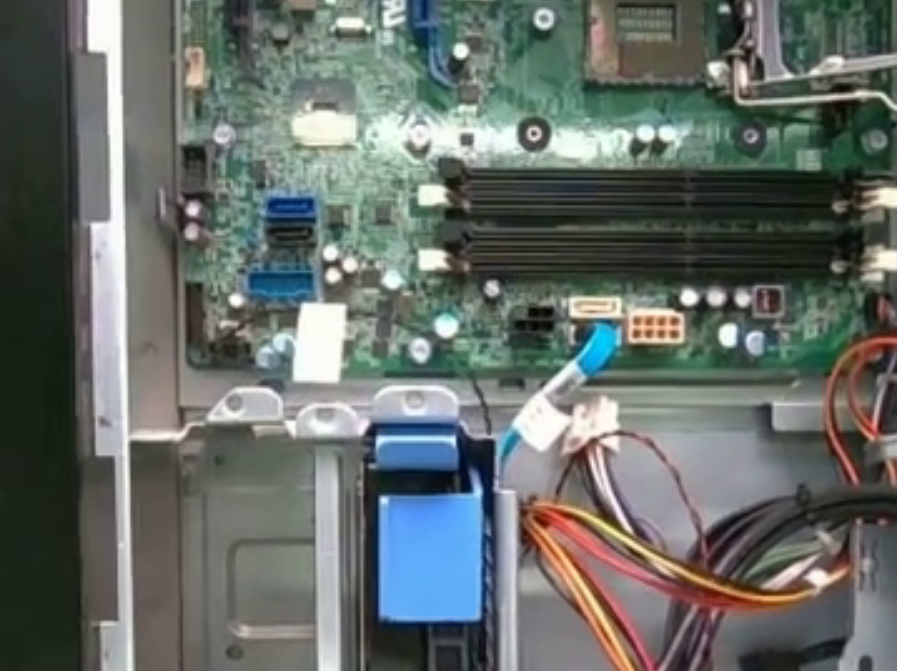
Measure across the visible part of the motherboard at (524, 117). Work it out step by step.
Real size ≈ 24.1 cm
Endpoints: (181, 117), (890, 117)
Apparent size = 890 − 181 = 709 px
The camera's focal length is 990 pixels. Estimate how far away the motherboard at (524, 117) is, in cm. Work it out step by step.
Depth = focal length × real size ÷ apparent size = 990 × 24.1 ÷ 709 = 33.7 cm
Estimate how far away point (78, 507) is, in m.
0.184
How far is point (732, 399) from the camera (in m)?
0.352
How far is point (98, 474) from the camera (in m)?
0.187
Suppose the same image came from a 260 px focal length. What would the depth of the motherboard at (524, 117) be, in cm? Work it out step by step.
Depth = focal length × real size ÷ apparent size = 260 × 24.1 ÷ 709 = 8.8 cm
